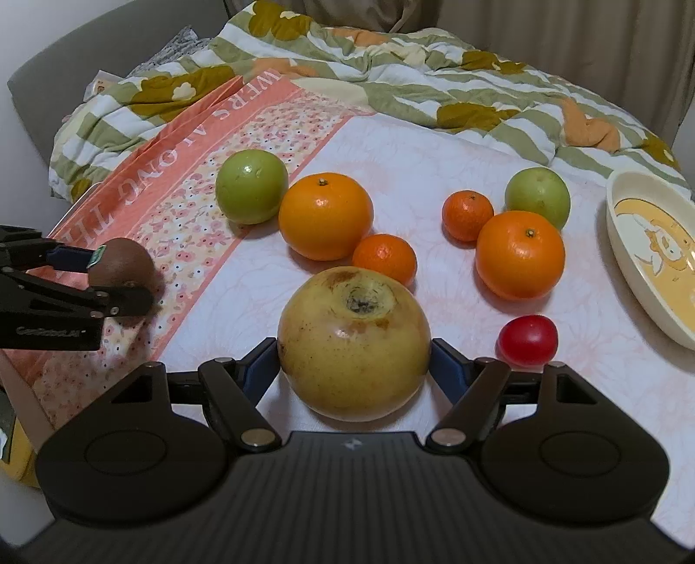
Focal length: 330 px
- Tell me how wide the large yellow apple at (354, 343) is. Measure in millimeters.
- 59mm
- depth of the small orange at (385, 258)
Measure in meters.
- 0.175m
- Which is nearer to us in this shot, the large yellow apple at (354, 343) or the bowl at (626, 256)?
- the large yellow apple
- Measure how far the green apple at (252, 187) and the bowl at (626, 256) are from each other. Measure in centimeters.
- 26.8cm
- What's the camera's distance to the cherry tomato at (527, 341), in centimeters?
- 15.2cm
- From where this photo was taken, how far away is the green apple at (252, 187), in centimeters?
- 20.7cm
